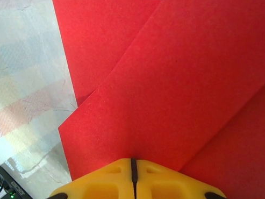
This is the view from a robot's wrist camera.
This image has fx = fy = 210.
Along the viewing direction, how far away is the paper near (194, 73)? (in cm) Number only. 5.5
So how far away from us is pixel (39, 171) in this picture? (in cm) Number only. 23.3
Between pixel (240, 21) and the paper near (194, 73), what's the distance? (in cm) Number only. 1.7
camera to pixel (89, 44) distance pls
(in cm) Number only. 7.5
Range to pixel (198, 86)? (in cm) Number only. 5.6
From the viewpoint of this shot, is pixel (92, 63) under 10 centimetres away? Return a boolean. true
